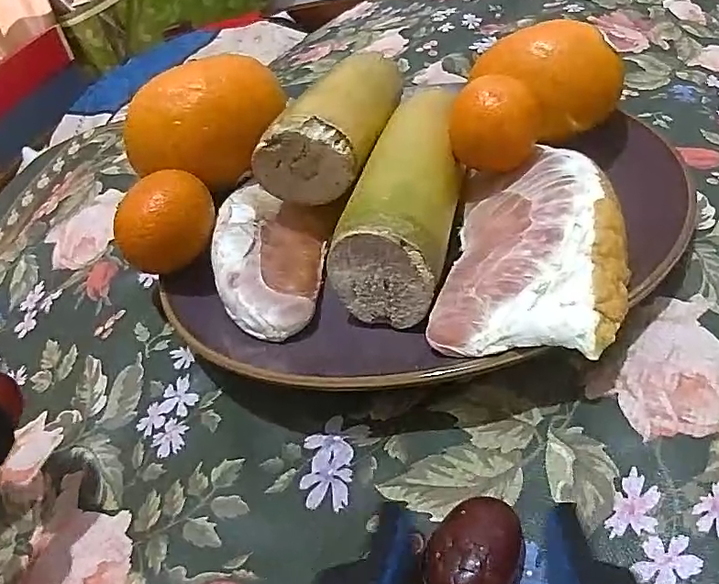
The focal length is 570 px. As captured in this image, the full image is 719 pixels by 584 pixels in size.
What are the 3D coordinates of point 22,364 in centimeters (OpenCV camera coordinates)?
(-14.8, 2.4, 21.4)

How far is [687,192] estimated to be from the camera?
16.1 cm

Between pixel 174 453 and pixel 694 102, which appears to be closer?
pixel 174 453

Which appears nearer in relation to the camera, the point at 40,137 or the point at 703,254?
the point at 703,254

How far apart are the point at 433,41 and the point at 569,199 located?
258 millimetres

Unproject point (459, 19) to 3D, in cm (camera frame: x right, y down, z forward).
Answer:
(6.3, -20.3, 38.1)

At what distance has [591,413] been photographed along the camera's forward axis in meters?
0.129

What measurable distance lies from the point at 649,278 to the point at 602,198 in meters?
0.025

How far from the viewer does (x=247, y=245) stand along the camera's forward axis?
181mm

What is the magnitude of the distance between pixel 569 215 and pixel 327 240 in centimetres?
8.8

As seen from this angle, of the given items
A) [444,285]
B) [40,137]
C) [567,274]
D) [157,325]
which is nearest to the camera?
[567,274]

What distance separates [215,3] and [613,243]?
1.636 metres

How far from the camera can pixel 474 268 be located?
148 mm

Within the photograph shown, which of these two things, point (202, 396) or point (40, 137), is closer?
point (202, 396)

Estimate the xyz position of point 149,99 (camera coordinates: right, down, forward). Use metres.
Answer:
(-0.083, -0.076, 0.202)

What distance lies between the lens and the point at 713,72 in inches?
10.75

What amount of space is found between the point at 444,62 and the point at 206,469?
0.254m

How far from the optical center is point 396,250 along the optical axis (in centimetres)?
14.6

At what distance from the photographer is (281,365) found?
0.502 ft

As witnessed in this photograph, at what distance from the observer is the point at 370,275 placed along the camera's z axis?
15.6 centimetres

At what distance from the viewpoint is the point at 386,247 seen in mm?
147

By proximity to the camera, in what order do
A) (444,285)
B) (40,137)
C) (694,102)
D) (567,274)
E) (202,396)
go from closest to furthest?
(567,274)
(444,285)
(202,396)
(694,102)
(40,137)

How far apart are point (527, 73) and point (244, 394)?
146 mm
